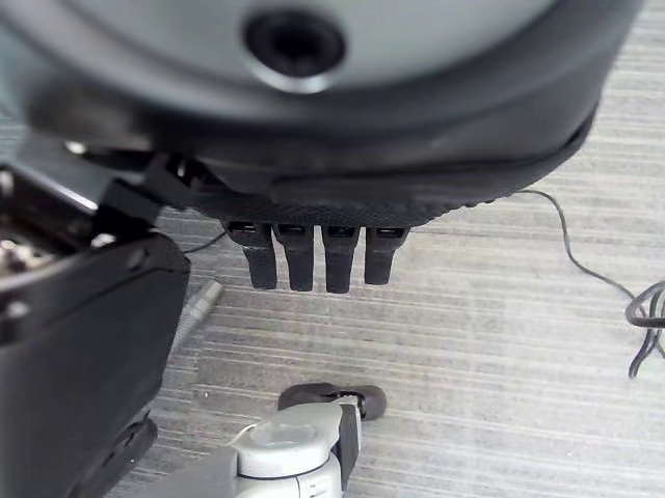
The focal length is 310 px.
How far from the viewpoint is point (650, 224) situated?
55.3 cm

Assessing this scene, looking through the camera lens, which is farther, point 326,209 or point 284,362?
point 284,362

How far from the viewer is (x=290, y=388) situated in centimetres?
60.0

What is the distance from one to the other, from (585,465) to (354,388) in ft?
1.296

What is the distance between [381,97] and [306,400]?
0.585 meters

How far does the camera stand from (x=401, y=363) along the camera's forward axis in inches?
23.04

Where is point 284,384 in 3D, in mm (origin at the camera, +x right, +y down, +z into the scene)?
(-93, 246, 618)

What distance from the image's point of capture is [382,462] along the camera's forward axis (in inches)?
22.25

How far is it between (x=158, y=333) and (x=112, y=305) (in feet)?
0.074

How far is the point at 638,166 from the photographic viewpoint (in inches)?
22.57

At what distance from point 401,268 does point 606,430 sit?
0.426 m

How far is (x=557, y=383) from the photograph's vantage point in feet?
1.760

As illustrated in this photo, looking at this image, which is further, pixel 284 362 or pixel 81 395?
pixel 284 362

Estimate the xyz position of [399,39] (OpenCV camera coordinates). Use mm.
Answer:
(9, -31, 44)

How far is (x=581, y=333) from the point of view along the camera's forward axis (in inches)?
21.39

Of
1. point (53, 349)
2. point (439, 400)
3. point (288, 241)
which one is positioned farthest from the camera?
point (439, 400)

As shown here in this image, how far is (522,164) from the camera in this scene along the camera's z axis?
6.4 centimetres

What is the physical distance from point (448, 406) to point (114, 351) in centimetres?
60.0

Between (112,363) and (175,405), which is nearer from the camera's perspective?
(112,363)

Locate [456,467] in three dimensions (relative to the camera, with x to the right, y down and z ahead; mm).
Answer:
(216, 360, 543)

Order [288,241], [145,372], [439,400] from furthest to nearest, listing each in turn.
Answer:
[439,400]
[288,241]
[145,372]

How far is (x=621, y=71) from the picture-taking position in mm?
605

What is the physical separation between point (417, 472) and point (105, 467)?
59.8cm
